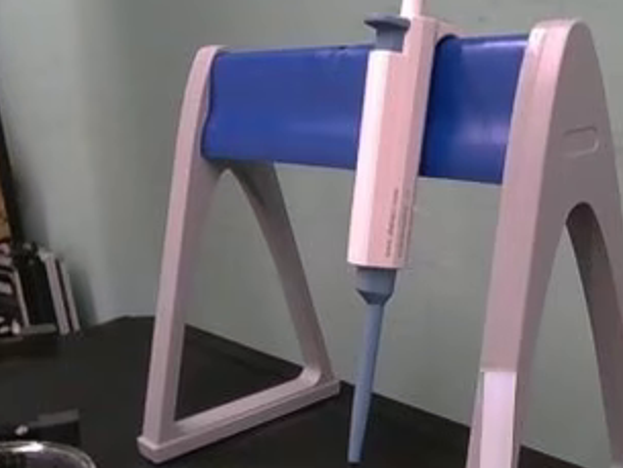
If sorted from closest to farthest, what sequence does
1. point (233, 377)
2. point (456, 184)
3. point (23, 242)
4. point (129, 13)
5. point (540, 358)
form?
point (233, 377) < point (540, 358) < point (456, 184) < point (23, 242) < point (129, 13)

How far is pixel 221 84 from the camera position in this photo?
0.541 meters

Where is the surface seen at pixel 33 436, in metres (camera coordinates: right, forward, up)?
(-0.132, 0.400, -0.097)

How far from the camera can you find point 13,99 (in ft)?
5.882

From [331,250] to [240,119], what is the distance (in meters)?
0.568

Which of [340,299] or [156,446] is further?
[340,299]

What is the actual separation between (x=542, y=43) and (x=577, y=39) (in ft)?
0.049

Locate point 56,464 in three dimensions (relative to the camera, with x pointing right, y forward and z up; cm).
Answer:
(-10.1, 33.2, -9.3)

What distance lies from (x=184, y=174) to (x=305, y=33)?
1.750 feet

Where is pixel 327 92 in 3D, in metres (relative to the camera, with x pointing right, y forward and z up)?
(0.010, 0.459, 0.078)

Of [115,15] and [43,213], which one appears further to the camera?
[43,213]

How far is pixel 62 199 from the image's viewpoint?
171.4 cm

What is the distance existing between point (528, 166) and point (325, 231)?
0.742 meters

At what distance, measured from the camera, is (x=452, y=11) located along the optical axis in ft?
2.774

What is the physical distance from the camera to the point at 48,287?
1703 millimetres

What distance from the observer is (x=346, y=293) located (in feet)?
3.511

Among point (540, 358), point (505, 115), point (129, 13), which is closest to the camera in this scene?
point (505, 115)

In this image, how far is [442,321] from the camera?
0.943 metres

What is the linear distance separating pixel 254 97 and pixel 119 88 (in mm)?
975

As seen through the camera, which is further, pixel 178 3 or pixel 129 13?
pixel 129 13

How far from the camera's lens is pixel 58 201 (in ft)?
5.680

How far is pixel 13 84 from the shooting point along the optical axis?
1776mm

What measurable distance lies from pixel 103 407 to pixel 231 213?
0.639 meters
